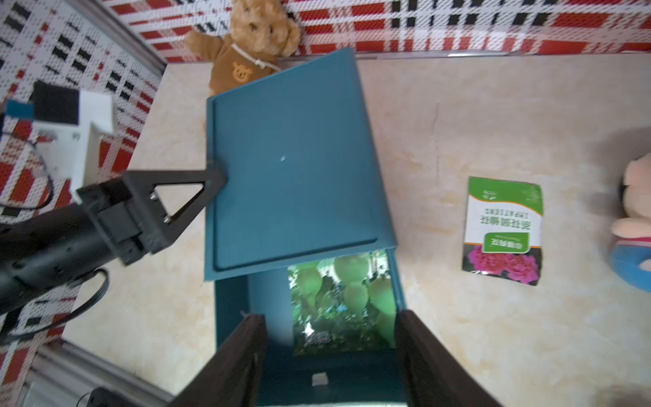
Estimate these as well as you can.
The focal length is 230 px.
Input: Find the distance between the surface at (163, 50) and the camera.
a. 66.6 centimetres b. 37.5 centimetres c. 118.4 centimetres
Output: a. 66.6 centimetres
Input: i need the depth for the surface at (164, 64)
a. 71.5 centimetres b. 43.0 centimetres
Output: a. 71.5 centimetres
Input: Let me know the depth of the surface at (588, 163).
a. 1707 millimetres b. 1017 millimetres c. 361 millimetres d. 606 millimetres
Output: c. 361 millimetres
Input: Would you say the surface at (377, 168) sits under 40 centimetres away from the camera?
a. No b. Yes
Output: b. Yes
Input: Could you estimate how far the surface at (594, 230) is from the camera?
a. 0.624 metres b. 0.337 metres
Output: b. 0.337 metres
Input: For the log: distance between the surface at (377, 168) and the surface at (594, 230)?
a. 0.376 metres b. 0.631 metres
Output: a. 0.376 metres
